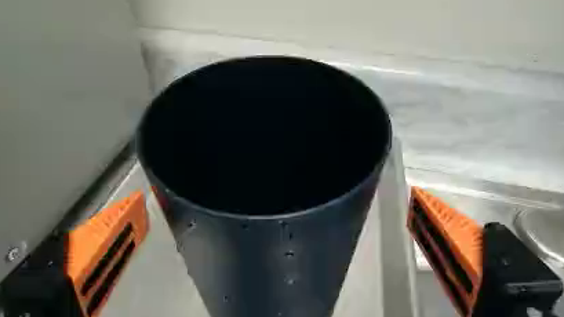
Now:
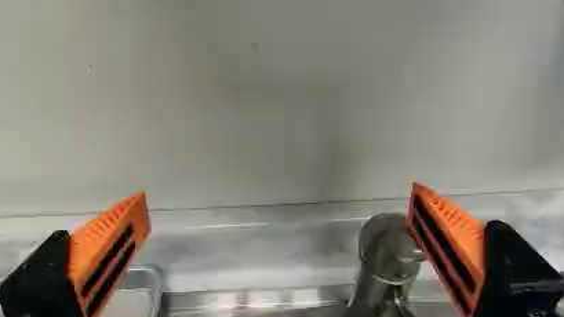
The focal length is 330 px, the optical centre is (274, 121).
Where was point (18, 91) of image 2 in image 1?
out of view
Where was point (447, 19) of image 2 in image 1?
out of view
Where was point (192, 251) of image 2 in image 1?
[438, 115]
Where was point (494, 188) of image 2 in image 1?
out of view
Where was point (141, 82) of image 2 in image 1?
out of view
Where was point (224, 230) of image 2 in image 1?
[497, 90]
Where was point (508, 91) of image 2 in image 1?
out of view
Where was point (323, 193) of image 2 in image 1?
out of view
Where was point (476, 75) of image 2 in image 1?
out of view
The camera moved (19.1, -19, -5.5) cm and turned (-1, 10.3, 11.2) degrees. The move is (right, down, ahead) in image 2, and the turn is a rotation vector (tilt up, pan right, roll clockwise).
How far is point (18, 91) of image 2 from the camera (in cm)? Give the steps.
Match in image 1: out of view, so can't triangulate
Estimated depth: about 28.2 cm
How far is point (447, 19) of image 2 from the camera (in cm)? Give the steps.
Match in image 1: out of view, so can't triangulate
Estimated depth: about 25.4 cm
